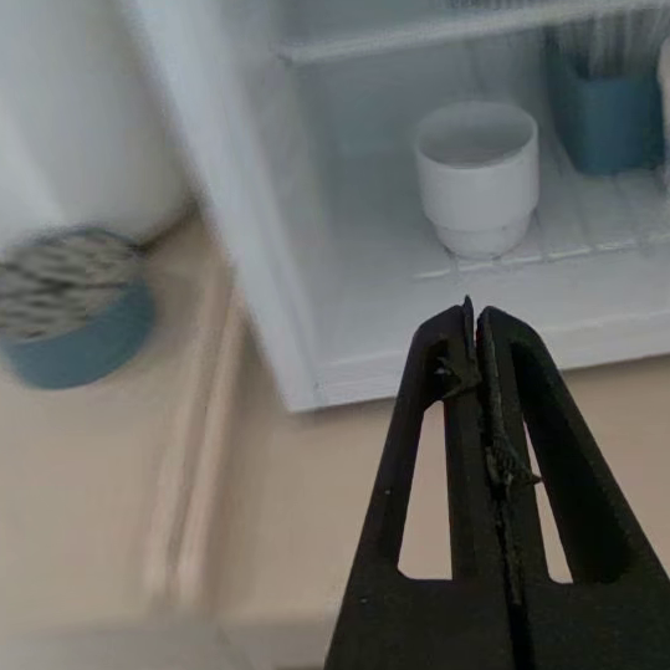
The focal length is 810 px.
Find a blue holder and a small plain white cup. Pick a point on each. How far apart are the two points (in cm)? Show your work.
Blue holder: pixel (604, 116), depth ≈ 49.4 cm
Small plain white cup: pixel (476, 177), depth ≈ 45.0 cm
Difference across the image ≈ 9.7 cm
Depth difference = 49.4 - 45.0 = 4.4 cm
Straight-line distance = √(difference across the image² + depth difference²) = √(9.7² + 4.4²) = 10.7 cm
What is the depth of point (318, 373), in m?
0.481
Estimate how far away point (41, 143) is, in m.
0.559
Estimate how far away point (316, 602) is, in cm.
43.8
